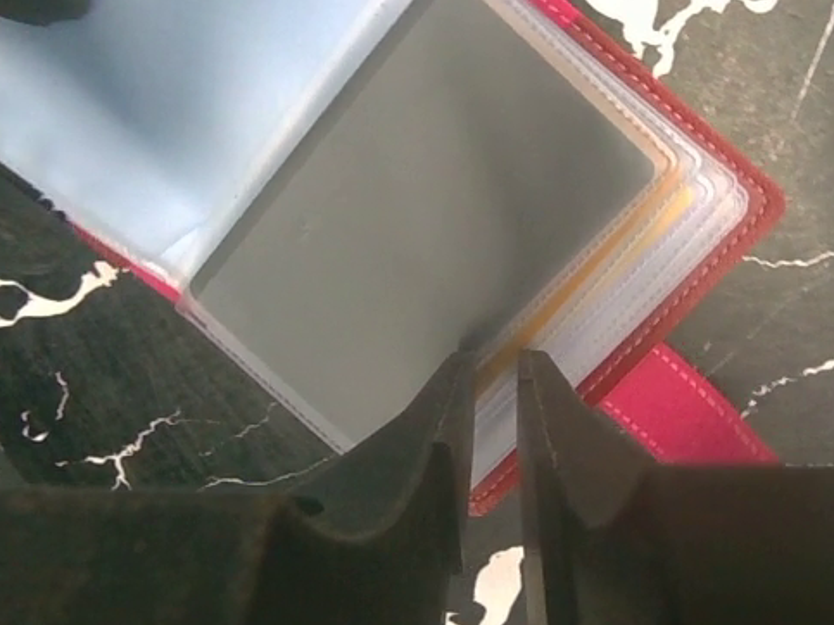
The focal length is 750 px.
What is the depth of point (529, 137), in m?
0.149
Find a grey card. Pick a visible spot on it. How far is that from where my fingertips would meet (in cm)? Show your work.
Where the fingertips would meet: at (494, 366), depth ~ 14.9 cm
Grey card: at (463, 171), depth ~ 15.2 cm
Forward = object depth - fingertip depth = 15.2 - 14.9 = 0.3 cm
Right of the fingertips ~ -0.6 cm
Down from the fingertips ~ -3.9 cm
Total distance = sqrt(forward**2 + right**2 + down**2) = sqrt(0.3**2 + (-0.6)**2 + (-3.9)**2) = 4.0 cm
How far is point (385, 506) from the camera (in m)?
0.071
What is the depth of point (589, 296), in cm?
15.6
